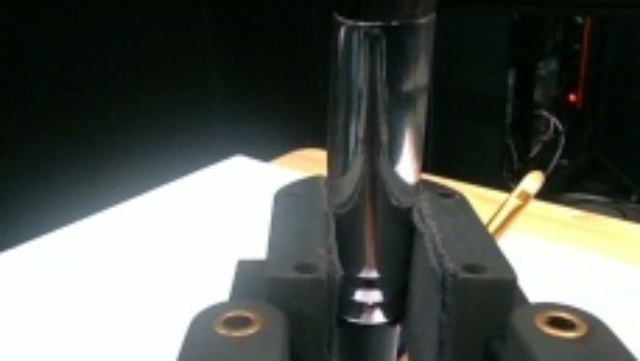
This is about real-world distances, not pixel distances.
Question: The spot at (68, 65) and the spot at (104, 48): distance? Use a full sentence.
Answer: A straight line from the spot at (68, 65) to the spot at (104, 48) would be 0.09 metres long.

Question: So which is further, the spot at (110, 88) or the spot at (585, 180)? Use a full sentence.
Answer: Looking at the spot at (110, 88) and the spot at (585, 180), the one further back is the spot at (585, 180).

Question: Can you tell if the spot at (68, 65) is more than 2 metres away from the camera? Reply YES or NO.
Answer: NO

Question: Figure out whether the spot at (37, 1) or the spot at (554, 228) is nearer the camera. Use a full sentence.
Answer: Between the spot at (554, 228) and the spot at (37, 1), the one more in the foreground is the spot at (554, 228).

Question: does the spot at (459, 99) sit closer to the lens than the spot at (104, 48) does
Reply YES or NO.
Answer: NO

